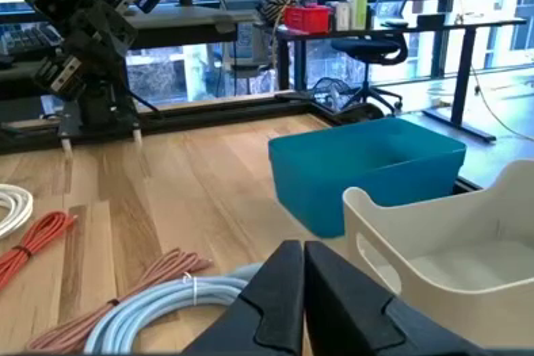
**Question:** Horizontal direction for moving the blue bin at [415, 167] to the white bin at [530, 260]? (left/right)
**Answer:** right

**Question:** Which way, up or down in the image, would the blue bin at [415, 167] have to slide to end up at the white bin at [530, 260]?
**Answer:** down

**Question:** If we drive the gripper forward 0.1 meters, do the fingertips go past the point where they'd be even with the white bin at [530, 260]?
**Answer:** nope

